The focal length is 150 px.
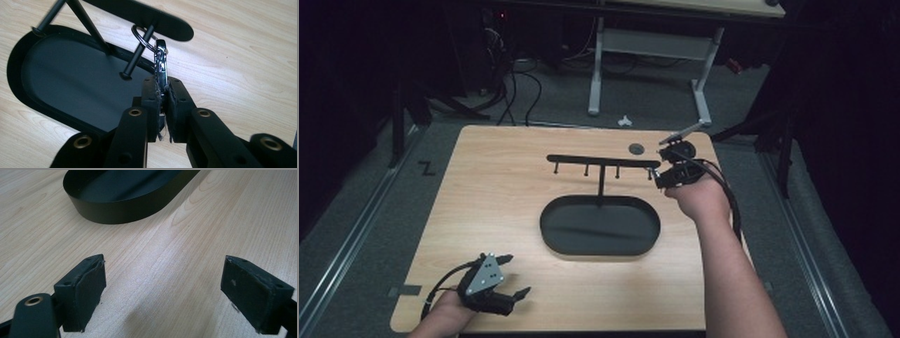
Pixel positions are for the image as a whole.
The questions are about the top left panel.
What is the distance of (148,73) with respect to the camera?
283 mm

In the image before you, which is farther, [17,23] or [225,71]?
[17,23]

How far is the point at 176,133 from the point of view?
0.265 feet

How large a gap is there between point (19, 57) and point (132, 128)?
1.081 feet

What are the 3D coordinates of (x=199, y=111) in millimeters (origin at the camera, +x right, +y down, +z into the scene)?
(25, 14, 75)

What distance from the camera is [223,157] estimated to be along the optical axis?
0.157ft

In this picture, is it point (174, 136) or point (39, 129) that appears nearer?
point (174, 136)

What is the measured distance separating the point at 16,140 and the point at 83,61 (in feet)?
0.598

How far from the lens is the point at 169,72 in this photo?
0.939ft

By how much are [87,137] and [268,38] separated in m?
0.366

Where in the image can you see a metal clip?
(161, 64)

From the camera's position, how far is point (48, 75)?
0.942 feet

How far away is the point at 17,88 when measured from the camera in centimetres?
28.1

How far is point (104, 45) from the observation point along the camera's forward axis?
257 mm

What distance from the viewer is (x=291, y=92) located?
278 mm

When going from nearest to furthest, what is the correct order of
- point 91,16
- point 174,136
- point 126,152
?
point 126,152 → point 174,136 → point 91,16

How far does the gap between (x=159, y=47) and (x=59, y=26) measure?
275 mm

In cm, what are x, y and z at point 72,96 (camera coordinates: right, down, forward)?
(-14.0, 2.4, 28.0)
